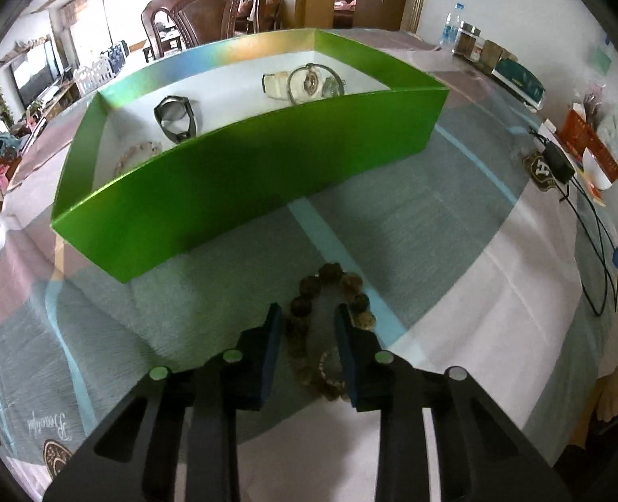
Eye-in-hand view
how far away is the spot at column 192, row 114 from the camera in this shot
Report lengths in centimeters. Around 19.4 cm.
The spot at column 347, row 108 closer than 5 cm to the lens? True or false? false
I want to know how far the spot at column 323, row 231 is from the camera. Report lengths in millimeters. It's roughly 156 mm from the lens.
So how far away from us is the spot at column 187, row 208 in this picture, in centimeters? Roughly 11.6 cm.
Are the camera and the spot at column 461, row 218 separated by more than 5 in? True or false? true
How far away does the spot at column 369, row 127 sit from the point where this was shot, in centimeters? Looks like 13.9 cm.
